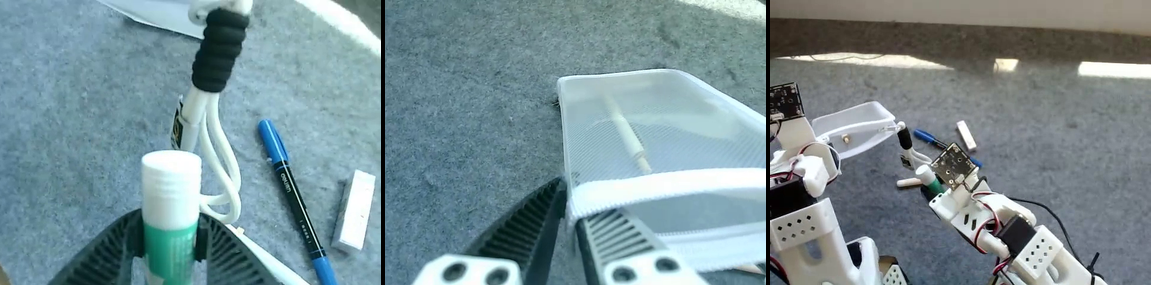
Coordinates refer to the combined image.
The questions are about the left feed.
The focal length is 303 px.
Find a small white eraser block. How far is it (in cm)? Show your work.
Position in the image: (353, 209)
Opposite edges: (345, 251), (363, 172)
Size in the image = √((363 - 345)² + (251 - 172)²) = 81 px
Actual size ≈ 6.1 cm
Distance = focal length · actual size / size in the image = 303 · 6.1 / 81 = 22.8 cm
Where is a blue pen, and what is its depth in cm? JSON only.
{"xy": [295, 207], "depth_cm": 22.2}
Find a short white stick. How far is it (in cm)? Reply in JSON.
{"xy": [279, 269], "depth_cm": 20.0}
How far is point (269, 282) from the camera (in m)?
0.087
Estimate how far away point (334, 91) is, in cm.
27.9
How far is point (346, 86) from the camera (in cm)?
28.2
